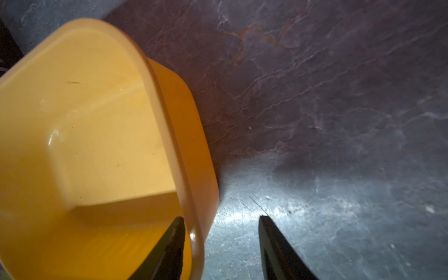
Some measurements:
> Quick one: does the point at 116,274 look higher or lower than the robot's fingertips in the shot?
lower
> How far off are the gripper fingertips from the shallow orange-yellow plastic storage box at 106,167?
158 mm
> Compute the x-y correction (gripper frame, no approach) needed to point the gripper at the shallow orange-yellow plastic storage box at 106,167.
133 mm left, 22 mm down
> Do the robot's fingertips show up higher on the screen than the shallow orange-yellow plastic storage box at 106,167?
no
